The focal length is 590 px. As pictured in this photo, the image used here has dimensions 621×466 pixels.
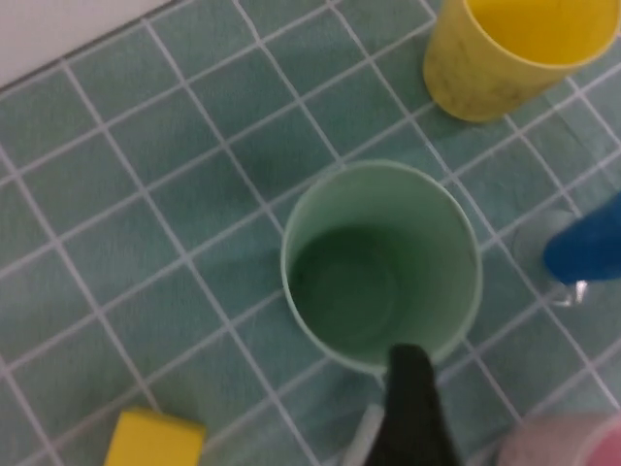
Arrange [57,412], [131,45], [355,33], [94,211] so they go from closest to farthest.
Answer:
1. [57,412]
2. [94,211]
3. [131,45]
4. [355,33]

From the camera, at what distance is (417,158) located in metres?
0.33

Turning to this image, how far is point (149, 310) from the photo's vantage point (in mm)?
294

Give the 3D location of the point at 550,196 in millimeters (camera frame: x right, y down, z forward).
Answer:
(135, -24, 337)

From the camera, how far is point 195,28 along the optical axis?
33.6 cm

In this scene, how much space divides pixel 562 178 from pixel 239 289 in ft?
0.64

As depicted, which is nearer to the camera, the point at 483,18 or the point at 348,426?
the point at 348,426

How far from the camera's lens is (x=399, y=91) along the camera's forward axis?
34.3cm

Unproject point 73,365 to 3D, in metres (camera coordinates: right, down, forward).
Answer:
(-0.114, 0.060, 0.284)

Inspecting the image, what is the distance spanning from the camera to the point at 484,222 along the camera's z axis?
328mm

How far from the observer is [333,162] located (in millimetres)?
327

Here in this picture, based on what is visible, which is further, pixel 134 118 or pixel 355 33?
pixel 355 33

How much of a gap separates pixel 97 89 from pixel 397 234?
0.585 feet

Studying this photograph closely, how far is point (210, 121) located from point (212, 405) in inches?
5.88

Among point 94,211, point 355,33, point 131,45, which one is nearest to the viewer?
point 94,211

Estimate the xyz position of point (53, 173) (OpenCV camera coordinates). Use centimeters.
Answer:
(-13.3, -3.4, 30.5)

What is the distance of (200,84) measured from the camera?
0.33 m

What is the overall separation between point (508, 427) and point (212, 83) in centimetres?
24.1

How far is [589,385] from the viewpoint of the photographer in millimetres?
312

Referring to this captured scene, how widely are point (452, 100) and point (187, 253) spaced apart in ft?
0.55

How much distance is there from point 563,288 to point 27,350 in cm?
27.5

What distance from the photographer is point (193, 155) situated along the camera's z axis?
317 mm

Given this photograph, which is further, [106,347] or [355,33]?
[355,33]
